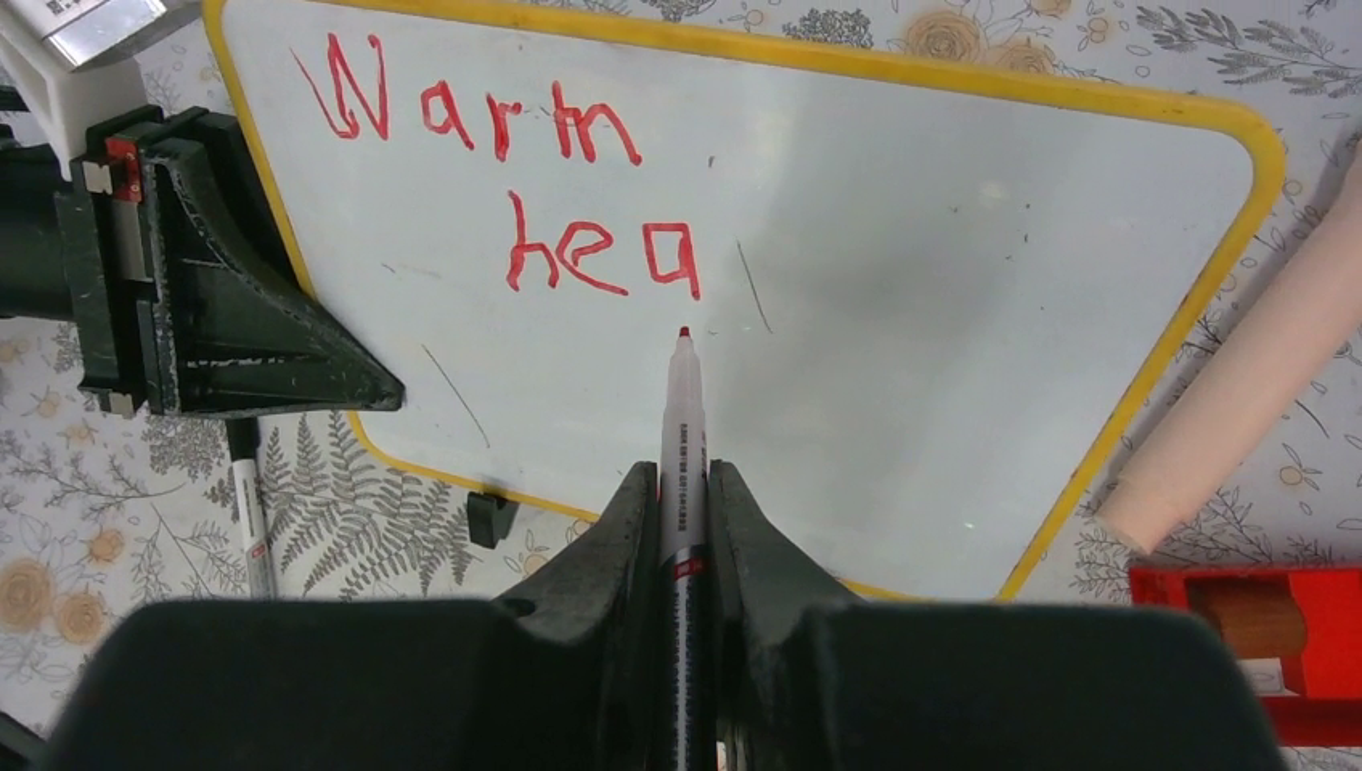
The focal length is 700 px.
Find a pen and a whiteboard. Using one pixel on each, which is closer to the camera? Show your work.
Pen: at (257, 558), depth ≈ 35.7 cm
Whiteboard: at (953, 241), depth ≈ 20.3 cm
Compare the depths: 20.3 < 35.7
Closer: whiteboard
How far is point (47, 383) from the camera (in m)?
0.40
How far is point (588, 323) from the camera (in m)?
0.26
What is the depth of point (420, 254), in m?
0.26
